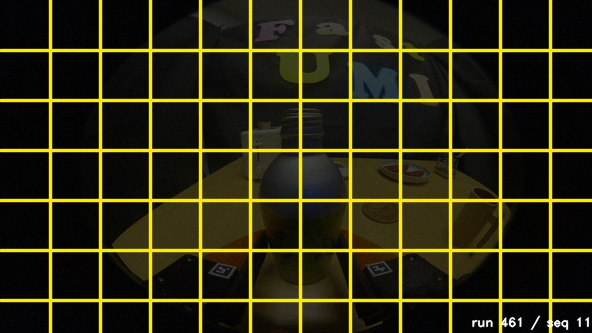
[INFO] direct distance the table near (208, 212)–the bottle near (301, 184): 28 cm
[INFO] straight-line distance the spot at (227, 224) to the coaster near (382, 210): 29 cm
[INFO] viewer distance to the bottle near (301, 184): 9 cm
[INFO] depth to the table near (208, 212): 27 cm
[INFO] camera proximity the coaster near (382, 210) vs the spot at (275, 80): The coaster near (382, 210)
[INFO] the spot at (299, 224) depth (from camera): 9 cm
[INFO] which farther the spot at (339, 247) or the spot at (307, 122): The spot at (339, 247)
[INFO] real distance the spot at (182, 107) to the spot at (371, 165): 94 cm
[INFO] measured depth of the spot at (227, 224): 24 cm
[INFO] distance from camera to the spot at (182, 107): 53 cm
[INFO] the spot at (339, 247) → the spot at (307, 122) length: 12 cm
